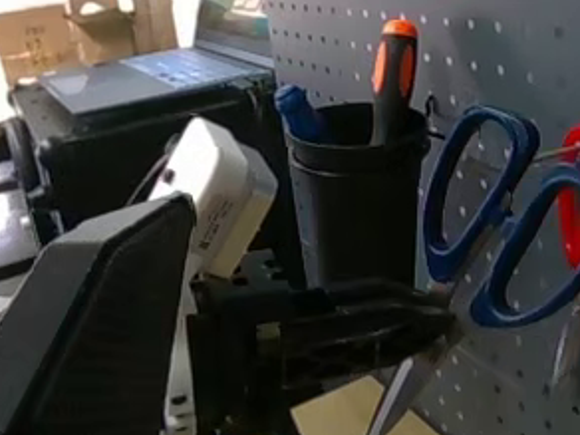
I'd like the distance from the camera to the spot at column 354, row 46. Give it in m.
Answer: 0.554
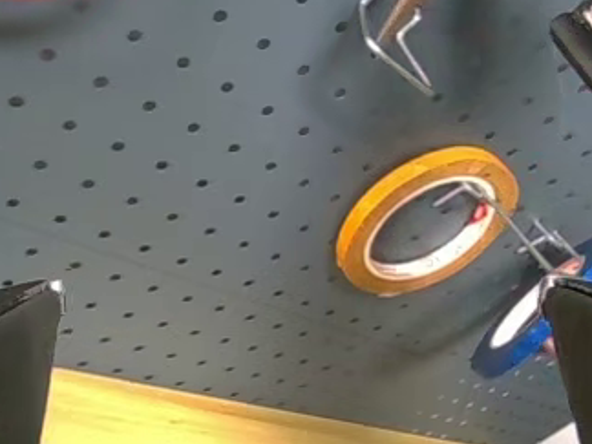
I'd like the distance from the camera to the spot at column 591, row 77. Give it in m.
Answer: 0.221
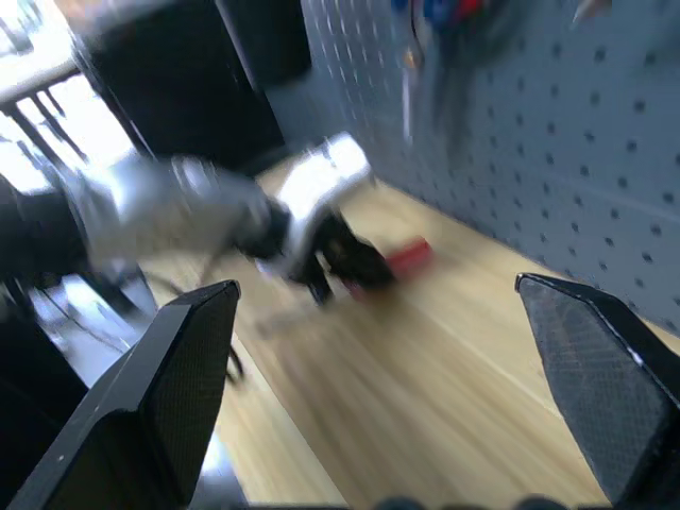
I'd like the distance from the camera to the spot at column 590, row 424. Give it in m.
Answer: 0.077
